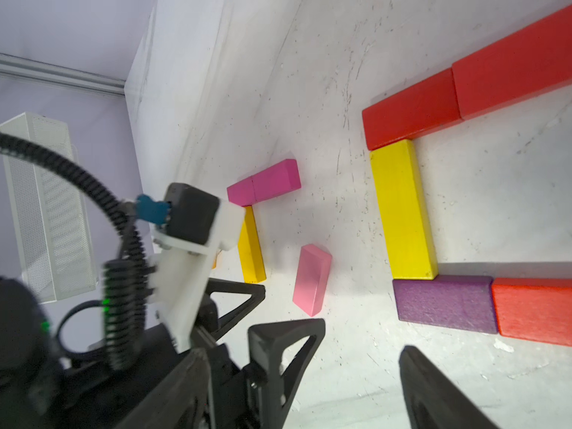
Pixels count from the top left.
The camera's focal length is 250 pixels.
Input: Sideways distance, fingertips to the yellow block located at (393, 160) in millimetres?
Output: right: 64 mm
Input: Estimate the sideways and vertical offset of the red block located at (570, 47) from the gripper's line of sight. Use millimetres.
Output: right: 123 mm; up: 102 mm
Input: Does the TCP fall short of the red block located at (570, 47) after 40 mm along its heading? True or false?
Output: true
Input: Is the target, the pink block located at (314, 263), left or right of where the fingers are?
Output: right
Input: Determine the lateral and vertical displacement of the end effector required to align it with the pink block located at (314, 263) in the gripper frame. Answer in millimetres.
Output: right: 11 mm; down: 60 mm
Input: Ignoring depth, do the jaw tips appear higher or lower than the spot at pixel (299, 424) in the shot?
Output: higher
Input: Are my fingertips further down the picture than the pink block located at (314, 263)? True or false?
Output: true
